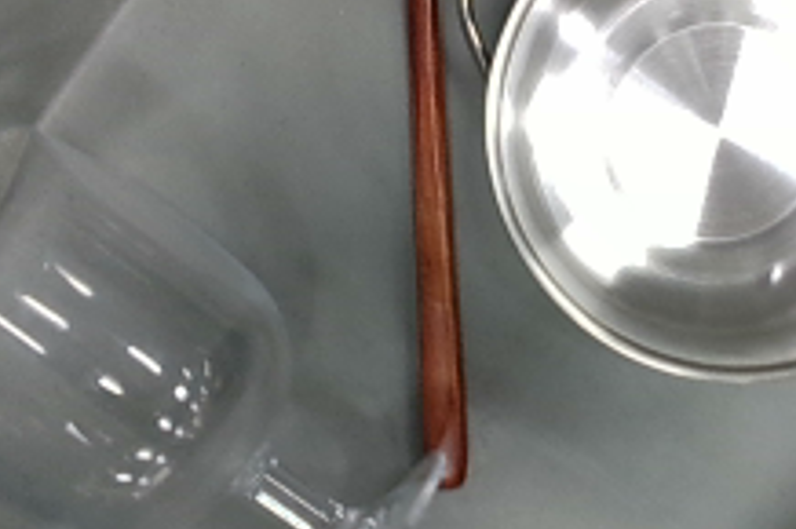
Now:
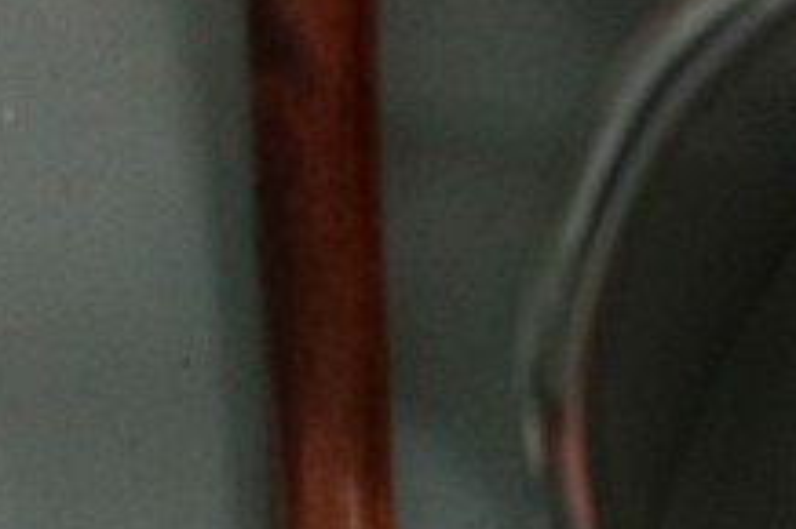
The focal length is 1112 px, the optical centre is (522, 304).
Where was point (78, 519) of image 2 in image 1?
[355, 136]
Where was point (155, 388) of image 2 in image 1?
[378, 93]
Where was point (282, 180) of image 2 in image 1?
[415, 18]
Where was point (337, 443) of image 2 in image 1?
[430, 95]
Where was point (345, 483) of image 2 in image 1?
[432, 107]
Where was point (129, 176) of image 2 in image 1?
[373, 29]
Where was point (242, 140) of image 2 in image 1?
[404, 17]
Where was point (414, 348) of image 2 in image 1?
[452, 77]
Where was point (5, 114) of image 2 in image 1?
[341, 13]
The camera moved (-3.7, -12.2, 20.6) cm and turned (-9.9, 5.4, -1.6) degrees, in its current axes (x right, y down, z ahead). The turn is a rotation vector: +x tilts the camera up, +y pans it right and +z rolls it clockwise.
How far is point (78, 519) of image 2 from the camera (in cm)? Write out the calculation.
Match in image 1: (355, 136)
Lens distortion: small
With the camera's turn undone = (355, 136) rotated by (9.9, -5.4, 1.6) degrees = (244, -80)
Disparity in y = -80 - 519 = -599 px
Pixels from centre = -80 - 304 = -384 px
Depth = (focal length * move down - pixels from centre * move ahead) / disparity = (1112 * (-12.2) - (-384) * 20.6) / (-599) = (-13566.4 - (-7910.4)) / (-599) = -5656 / (-599) = 9.4 cm
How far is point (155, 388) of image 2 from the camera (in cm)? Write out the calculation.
Match in image 1: (378, 93)
Lens distortion: small
With the camera's turn undone = (378, 93) rotated by (9.9, -5.4, 1.6) degrees = (269, -127)
Disparity in y = -127 - 388 = -515 px
Pixels from centre = -127 - 304 = -431 px
Depth = (focal length * move down - pixels from centre * move ahead) / disparity = (1112 * (-12.2) - (-431) * 20.6) / (-515) = (-13566.4 - (-8878.6)) / (-515) = -4687.8 / (-515) = 9.1 cm
